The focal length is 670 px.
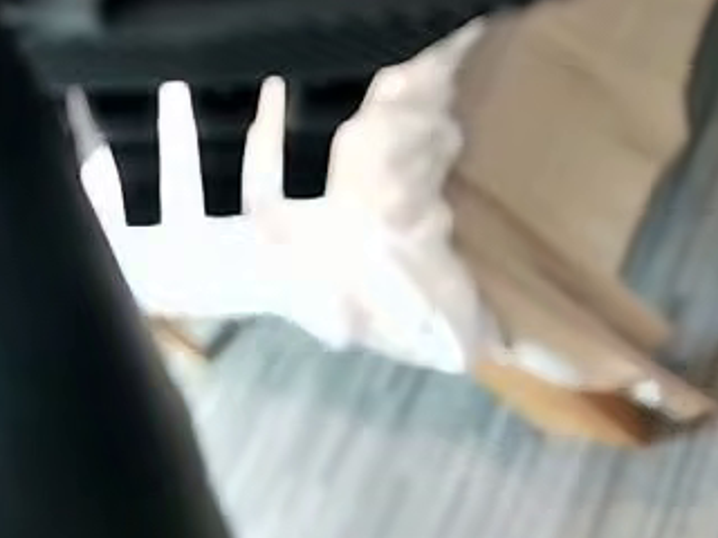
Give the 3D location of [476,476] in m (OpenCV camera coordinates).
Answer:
(0.134, 0.248, 0.901)

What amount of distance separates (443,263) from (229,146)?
0.483 metres

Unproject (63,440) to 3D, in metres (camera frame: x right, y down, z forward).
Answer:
(-0.024, 0.014, 0.054)

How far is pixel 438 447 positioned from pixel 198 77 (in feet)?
3.039

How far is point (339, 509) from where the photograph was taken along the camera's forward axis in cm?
103.2

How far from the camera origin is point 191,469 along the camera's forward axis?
6.3 cm

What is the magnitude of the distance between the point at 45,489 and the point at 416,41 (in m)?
0.053

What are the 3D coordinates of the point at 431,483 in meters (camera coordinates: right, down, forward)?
(0.085, 0.271, 0.939)

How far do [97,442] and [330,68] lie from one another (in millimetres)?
45

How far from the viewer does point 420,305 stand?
633 millimetres

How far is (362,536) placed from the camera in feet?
3.211

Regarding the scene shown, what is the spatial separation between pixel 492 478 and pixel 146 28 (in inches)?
34.87

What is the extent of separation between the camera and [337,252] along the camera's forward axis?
65.3 centimetres

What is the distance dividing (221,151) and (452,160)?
1.700 feet

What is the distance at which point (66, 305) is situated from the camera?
0.054 metres

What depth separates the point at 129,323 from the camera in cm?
5.8

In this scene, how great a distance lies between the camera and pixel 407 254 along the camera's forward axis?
61.2 cm

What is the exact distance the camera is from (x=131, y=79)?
0.248 ft
